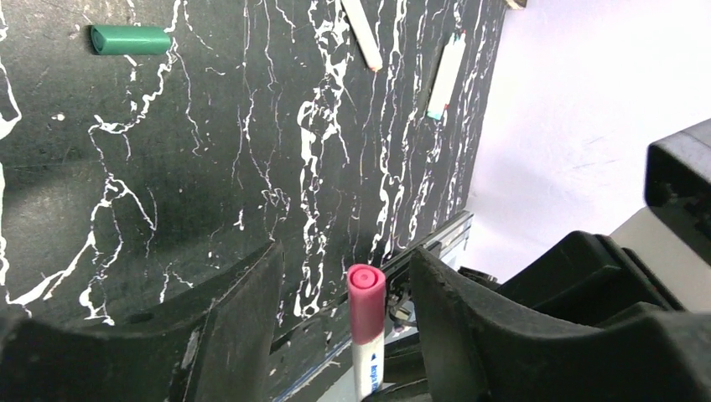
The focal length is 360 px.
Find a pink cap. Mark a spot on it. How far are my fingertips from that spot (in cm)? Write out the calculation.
Where the fingertips would meet: at (344, 250), depth ≈ 14.9 cm
Pink cap: at (366, 276), depth ≈ 11.9 cm
Ahead = object depth - fingertip depth = 11.9 - 14.9 = -3.0 cm
Right of the fingertips ≈ 0.8 cm
Down from the fingertips ≈ 0.5 cm
Straight-line distance = √(ahead² + right² + down²) = √((-3.0)² + 0.8² + 0.5²) = 3.1 cm
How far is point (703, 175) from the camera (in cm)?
12.1
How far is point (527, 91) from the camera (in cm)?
70.6
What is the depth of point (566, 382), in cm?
4.7
